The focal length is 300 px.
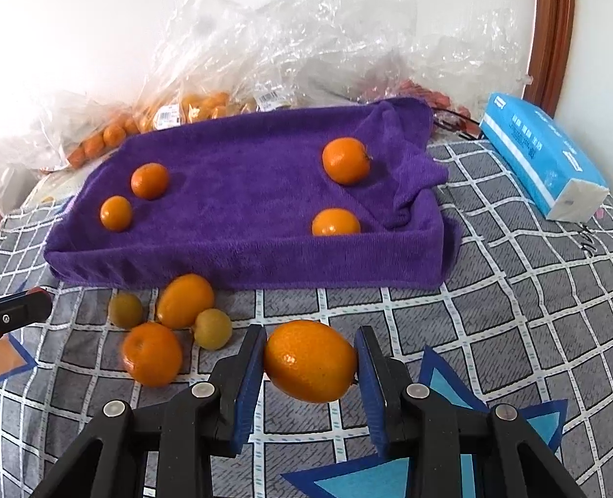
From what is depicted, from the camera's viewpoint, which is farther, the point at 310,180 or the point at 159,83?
the point at 159,83

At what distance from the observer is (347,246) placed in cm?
18.1

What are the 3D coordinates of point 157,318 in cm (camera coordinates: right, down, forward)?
(-10.7, 4.9, 19.3)

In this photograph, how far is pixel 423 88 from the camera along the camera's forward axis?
0.353 m

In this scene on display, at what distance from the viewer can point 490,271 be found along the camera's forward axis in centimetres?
18.2

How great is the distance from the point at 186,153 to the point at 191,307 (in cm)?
22.6

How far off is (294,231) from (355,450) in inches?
6.29

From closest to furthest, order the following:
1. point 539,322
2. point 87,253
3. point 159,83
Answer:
point 539,322 < point 87,253 < point 159,83

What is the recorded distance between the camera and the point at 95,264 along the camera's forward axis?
0.195 m

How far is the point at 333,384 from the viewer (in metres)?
0.097

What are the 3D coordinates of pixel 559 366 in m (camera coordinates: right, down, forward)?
(0.163, 0.074, 0.131)

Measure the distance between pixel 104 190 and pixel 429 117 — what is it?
0.374 m

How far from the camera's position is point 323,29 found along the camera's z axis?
0.268m

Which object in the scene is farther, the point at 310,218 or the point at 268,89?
the point at 268,89

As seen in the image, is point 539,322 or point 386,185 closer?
point 539,322

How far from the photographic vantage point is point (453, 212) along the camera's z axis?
0.730ft

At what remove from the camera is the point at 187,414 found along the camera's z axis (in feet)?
0.211

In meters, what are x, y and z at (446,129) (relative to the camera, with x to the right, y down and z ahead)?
(0.168, -0.146, 0.315)

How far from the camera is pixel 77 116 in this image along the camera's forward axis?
32.0 centimetres

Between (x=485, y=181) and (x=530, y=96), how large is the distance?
14.36 inches

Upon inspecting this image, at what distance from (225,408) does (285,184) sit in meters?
0.224

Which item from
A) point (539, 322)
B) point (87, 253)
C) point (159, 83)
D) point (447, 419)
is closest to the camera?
point (447, 419)

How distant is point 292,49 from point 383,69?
11.2 centimetres
